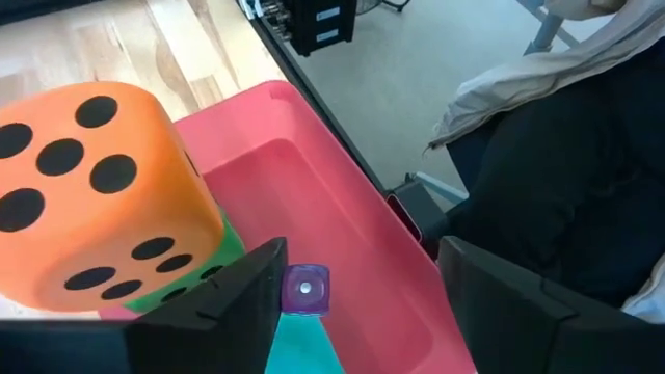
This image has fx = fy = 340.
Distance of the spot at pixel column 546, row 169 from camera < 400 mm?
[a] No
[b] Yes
a
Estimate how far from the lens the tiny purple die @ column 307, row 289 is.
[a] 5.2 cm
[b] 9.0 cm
b
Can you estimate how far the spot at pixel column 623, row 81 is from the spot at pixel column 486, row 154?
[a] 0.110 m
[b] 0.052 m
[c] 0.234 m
c
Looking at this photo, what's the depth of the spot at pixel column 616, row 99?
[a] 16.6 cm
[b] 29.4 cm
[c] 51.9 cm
c
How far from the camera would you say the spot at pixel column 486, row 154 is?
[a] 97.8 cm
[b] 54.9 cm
b
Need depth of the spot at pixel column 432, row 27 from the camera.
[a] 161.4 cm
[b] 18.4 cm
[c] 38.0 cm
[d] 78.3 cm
a
